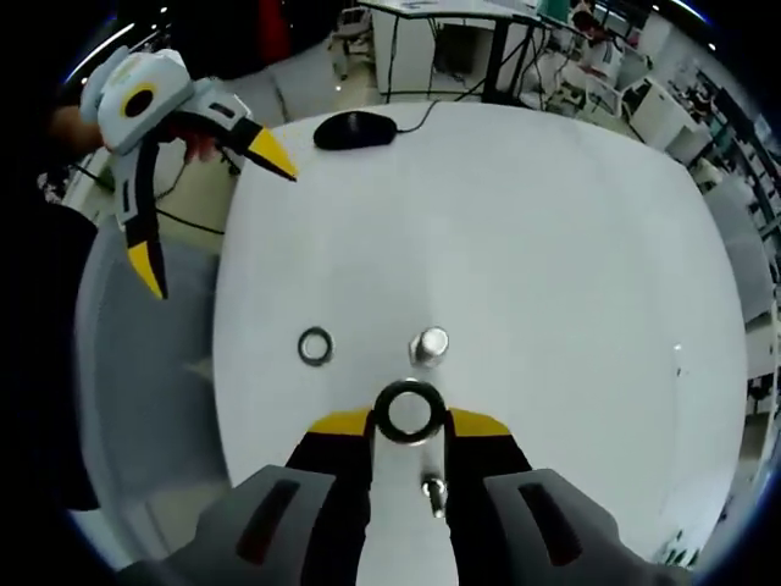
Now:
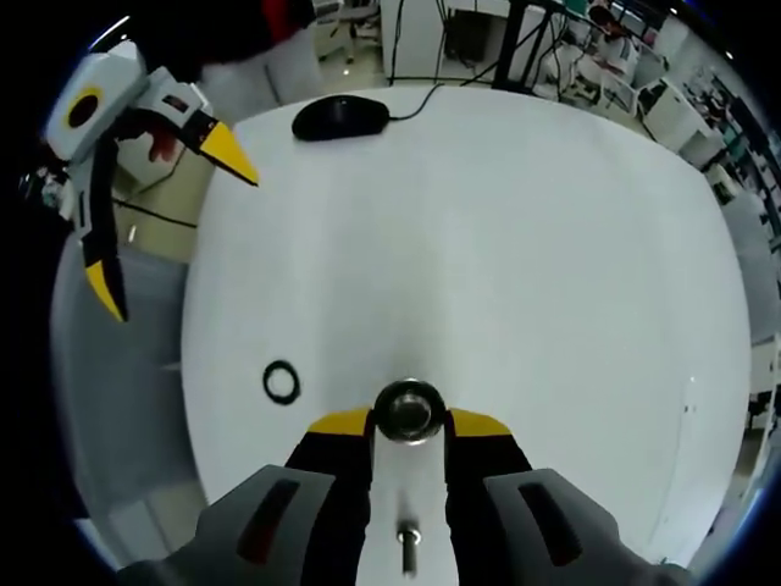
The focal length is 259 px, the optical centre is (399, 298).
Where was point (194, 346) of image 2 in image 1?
[224, 330]
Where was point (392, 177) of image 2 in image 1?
[403, 181]
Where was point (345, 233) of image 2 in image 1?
[366, 227]
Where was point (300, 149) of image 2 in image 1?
[321, 157]
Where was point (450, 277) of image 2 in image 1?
[456, 260]
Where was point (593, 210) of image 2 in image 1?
[576, 203]
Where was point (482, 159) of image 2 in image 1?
[477, 164]
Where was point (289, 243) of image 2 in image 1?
[317, 236]
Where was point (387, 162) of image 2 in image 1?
[398, 169]
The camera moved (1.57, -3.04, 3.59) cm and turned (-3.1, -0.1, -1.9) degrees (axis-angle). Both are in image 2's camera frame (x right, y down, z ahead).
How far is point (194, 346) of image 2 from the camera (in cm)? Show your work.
In image 1: (224, 330)
Lens distortion: too large to triangulate
Depth ≈ 19.0 cm
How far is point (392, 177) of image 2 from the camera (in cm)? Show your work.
In image 1: (403, 181)
Lens distortion: too large to triangulate
Depth ≈ 22.3 cm
